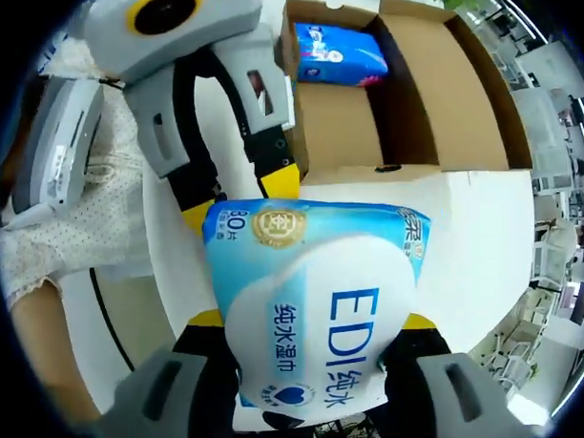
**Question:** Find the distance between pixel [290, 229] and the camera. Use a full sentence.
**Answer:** In camera coordinates, pixel [290, 229] has a depth of 2.8 inches.

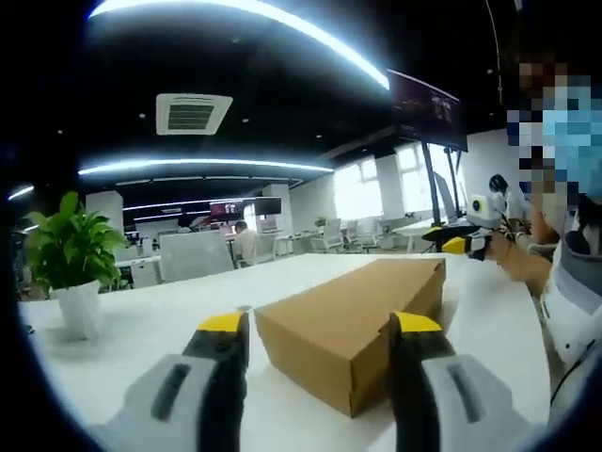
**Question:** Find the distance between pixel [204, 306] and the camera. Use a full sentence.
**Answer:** In camera coordinates, pixel [204, 306] has a depth of 18.4 inches.

